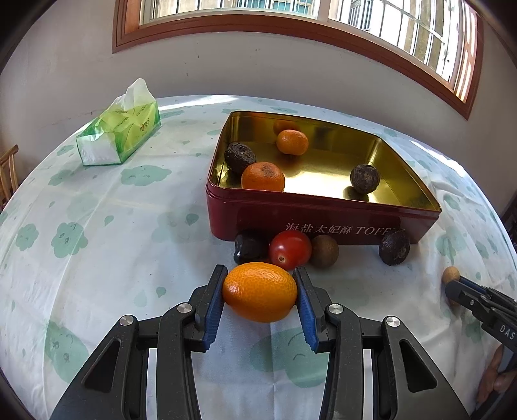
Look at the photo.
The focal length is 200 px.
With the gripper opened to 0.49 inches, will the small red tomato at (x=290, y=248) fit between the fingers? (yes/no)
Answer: No
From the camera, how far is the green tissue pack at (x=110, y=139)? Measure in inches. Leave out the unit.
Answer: 7.6
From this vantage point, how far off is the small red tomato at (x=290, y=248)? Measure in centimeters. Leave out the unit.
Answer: 12.9
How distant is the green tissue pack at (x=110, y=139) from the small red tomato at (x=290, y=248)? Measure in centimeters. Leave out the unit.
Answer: 26.0
